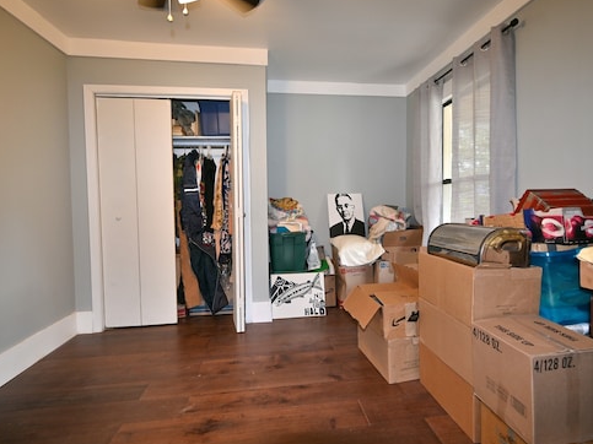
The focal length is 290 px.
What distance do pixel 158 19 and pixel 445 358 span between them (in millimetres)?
2845

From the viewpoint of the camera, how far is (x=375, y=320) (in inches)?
69.9

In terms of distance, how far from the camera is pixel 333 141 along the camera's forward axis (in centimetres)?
336

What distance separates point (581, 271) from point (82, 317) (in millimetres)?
3279

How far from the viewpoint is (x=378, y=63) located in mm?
2769

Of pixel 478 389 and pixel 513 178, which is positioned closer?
pixel 478 389

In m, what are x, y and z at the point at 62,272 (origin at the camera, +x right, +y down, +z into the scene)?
(-1.82, 0.39, 2.35)

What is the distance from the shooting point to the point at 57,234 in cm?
229

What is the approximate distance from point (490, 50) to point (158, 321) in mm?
3362

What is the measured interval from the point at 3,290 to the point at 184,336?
1.17 meters

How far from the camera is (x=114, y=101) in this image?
246 centimetres

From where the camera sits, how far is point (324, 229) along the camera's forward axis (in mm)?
3421

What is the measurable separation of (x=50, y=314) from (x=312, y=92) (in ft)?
10.2

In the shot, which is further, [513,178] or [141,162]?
[141,162]

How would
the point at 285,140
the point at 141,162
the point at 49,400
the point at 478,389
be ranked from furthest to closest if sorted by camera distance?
the point at 285,140
the point at 141,162
the point at 49,400
the point at 478,389

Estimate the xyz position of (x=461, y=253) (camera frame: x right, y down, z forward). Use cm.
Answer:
(80, 15, 137)

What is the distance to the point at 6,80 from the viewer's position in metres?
1.84

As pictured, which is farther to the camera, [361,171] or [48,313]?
[361,171]

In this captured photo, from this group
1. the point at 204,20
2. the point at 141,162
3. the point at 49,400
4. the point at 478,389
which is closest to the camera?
the point at 478,389

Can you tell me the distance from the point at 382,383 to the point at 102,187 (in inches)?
103

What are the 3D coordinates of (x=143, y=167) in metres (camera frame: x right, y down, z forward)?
(-1.31, -0.47, 2.52)

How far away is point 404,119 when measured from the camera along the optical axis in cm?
340

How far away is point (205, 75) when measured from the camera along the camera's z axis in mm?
2490
